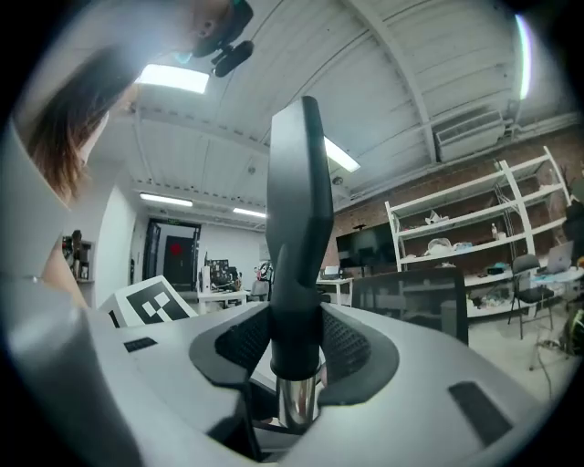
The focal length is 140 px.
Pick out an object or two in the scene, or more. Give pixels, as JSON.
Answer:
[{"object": "chrome wand", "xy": [297, 397]}]

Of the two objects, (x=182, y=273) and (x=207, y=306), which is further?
(x=182, y=273)

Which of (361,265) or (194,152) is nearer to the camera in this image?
(194,152)

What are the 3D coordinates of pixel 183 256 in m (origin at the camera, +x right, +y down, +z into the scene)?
(-4.694, 0.832, 4.834)

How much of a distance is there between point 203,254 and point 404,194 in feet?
21.266

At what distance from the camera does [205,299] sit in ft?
4.448

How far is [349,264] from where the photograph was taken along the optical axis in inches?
115.96

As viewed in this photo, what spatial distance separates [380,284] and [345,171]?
2842 mm

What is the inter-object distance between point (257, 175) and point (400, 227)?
3201mm

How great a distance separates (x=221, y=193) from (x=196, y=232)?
273.0cm

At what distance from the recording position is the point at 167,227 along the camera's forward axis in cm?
438.5

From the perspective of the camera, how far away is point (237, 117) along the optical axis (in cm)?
147.2

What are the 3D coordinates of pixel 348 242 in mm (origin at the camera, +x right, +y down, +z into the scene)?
(1175, 118, 2995)

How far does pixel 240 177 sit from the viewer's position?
282.3cm

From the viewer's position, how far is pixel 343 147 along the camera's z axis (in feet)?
6.948

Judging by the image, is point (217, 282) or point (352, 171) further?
point (352, 171)

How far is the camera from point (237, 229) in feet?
18.389

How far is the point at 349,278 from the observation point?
311.6 cm
